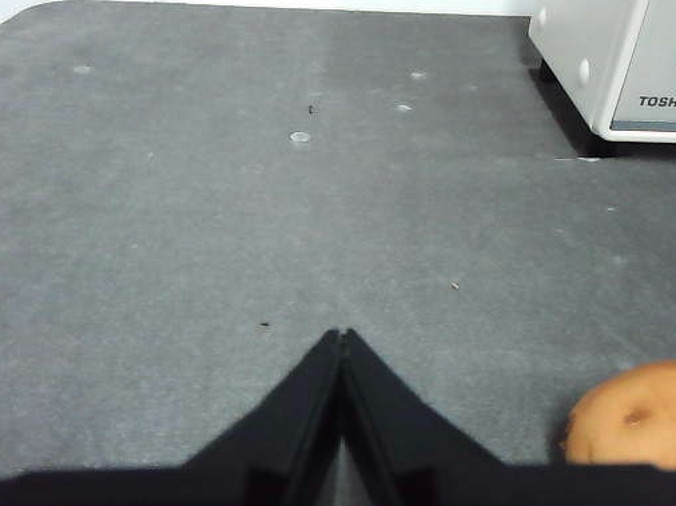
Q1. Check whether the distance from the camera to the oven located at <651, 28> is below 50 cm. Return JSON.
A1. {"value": true}

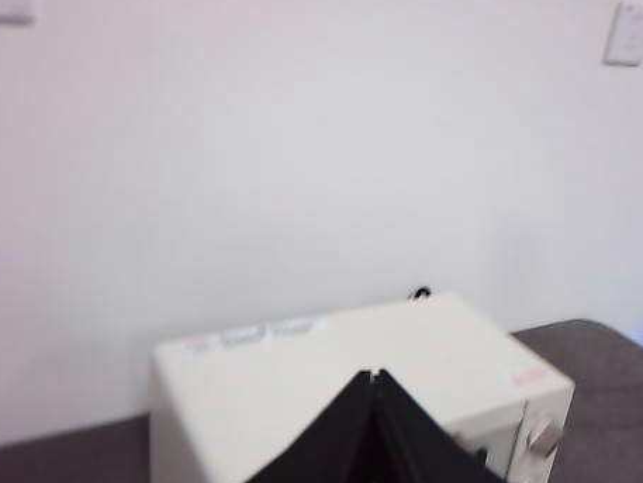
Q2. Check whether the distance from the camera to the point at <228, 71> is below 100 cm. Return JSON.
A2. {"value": true}

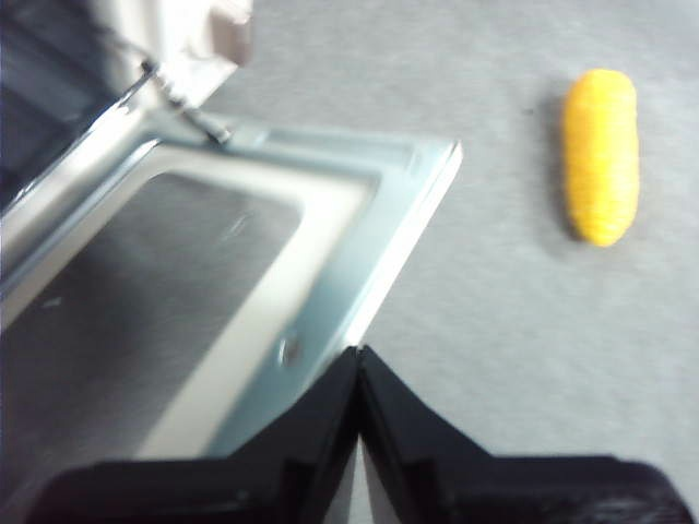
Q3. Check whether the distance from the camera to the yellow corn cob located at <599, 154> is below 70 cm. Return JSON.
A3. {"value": true}

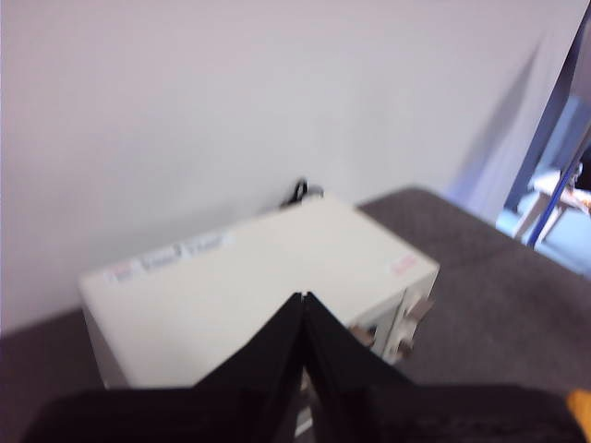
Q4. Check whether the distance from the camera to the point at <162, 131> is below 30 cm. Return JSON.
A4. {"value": false}

